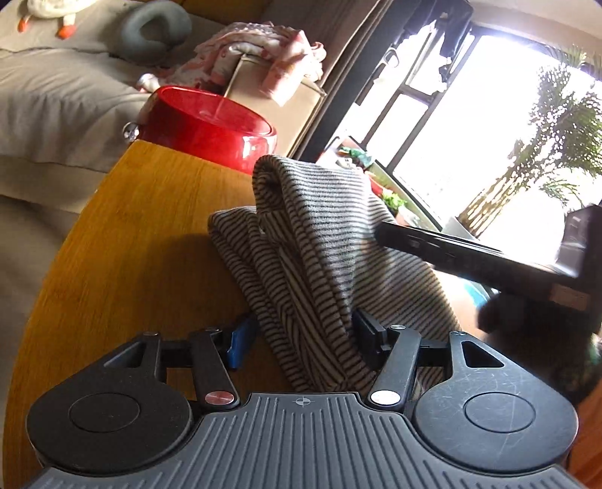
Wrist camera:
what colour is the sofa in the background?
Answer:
greyish beige
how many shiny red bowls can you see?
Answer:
there is one shiny red bowl.
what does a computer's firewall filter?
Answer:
network traffic
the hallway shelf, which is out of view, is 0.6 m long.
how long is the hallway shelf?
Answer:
0.6 m
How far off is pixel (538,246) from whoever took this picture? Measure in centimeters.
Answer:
148.7 cm
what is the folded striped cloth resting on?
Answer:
a wooden table
